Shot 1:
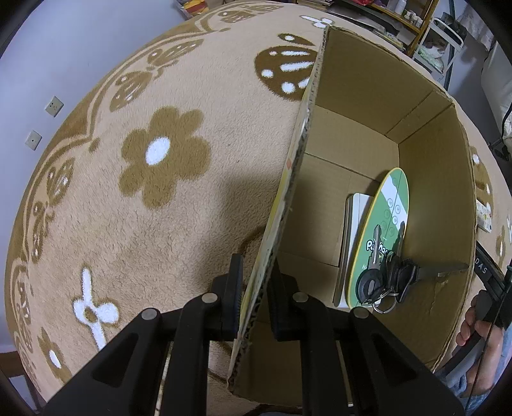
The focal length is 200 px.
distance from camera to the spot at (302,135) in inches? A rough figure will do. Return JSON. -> {"answer_in": 3}
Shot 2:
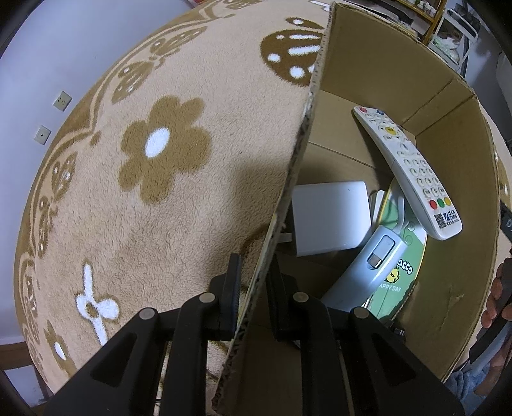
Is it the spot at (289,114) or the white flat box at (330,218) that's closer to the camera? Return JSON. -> {"answer": "white flat box at (330,218)"}
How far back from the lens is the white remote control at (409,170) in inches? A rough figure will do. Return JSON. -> {"answer_in": 4}
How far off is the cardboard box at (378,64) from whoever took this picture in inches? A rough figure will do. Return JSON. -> {"answer_in": 4}
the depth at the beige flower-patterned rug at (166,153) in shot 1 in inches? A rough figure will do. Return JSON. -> {"answer_in": 7}
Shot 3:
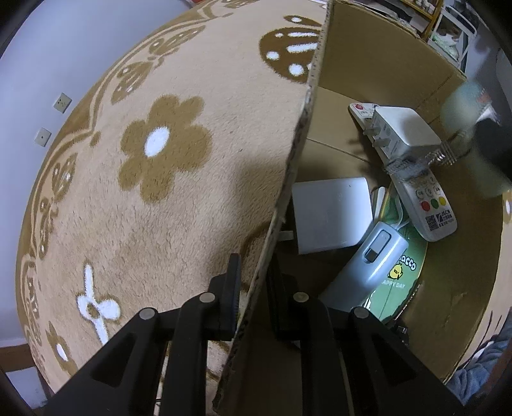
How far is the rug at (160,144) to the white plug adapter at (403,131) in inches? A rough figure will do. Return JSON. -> {"answer_in": 8}
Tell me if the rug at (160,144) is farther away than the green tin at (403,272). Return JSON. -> {"answer": true}
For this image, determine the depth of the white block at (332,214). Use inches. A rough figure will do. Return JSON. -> {"answer_in": 5}
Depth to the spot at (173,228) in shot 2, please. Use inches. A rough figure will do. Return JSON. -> {"answer_in": 6}
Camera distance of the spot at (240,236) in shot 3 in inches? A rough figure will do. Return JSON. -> {"answer_in": 6}
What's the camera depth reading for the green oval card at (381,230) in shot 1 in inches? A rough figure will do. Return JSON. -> {"answer_in": 6}
